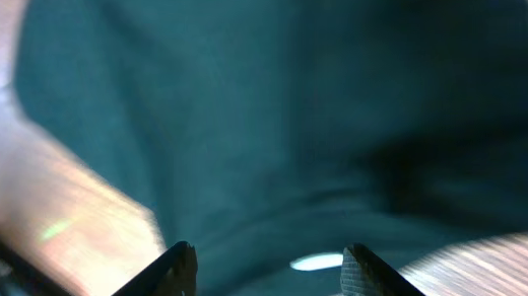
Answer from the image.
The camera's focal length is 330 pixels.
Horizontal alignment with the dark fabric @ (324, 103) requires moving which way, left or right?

right

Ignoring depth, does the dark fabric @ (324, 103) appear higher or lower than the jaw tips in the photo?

higher

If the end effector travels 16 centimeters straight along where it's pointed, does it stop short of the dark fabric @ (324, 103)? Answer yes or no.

no

